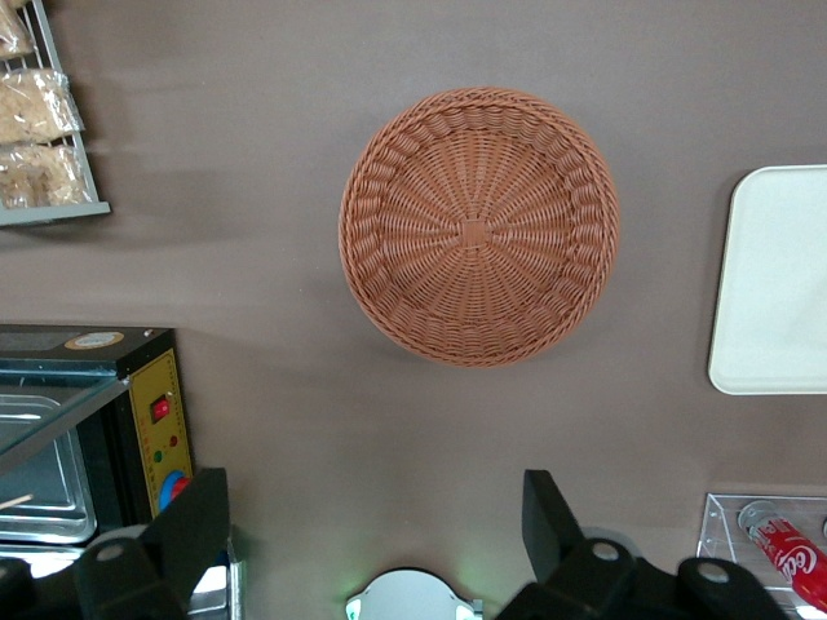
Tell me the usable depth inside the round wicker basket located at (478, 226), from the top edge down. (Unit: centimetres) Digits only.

5

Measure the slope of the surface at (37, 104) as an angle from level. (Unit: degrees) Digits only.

8

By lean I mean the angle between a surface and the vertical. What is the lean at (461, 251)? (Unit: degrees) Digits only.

87

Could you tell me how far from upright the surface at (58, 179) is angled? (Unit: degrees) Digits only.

75

